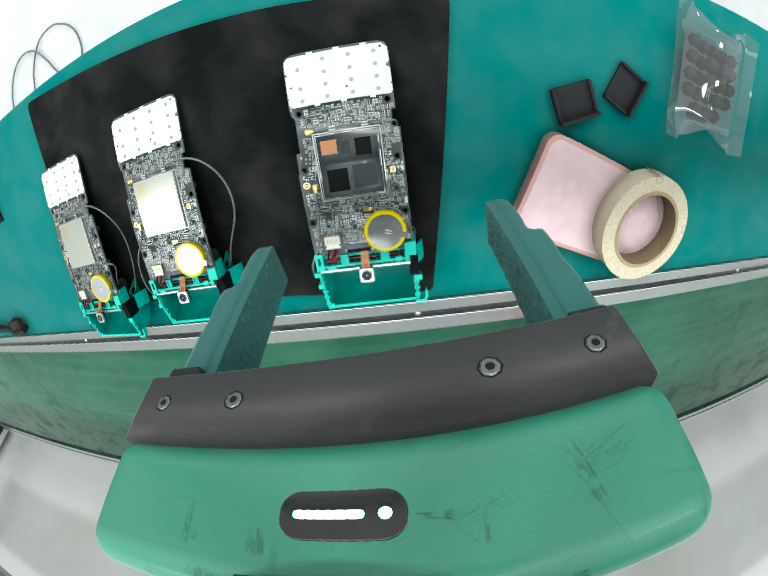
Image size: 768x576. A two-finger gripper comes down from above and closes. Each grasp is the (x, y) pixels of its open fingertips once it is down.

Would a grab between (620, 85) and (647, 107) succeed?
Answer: Yes

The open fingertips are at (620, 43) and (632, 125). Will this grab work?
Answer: No

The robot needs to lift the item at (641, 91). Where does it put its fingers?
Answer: [[604, 62], [643, 112]]

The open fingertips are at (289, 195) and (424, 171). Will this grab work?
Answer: Yes

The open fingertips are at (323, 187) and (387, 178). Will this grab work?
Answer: No

